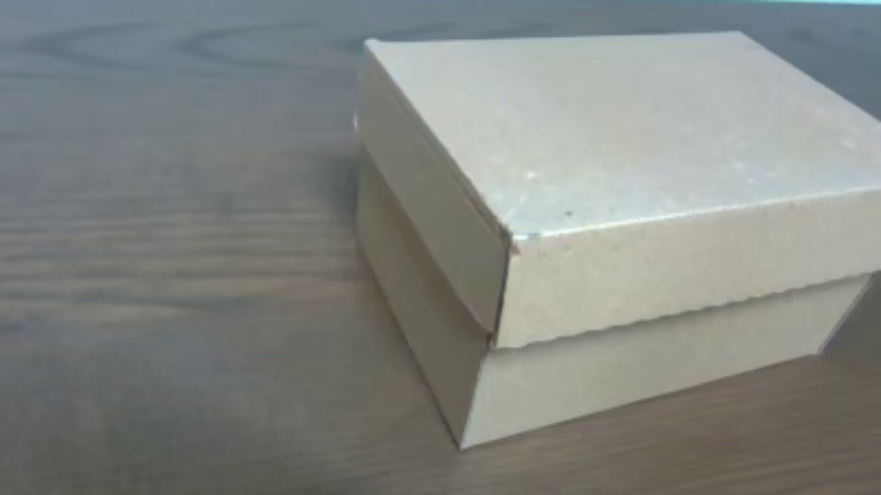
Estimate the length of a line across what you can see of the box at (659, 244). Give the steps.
Actual span ≈ 16.2 cm
Endpoints: (655, 37), (662, 393)
Span in the image = sqrt((662 - 655)^2 + (393 - 37)^2) = 356 px
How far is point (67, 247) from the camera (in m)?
0.32
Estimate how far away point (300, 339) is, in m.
0.30
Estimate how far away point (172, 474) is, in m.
0.25
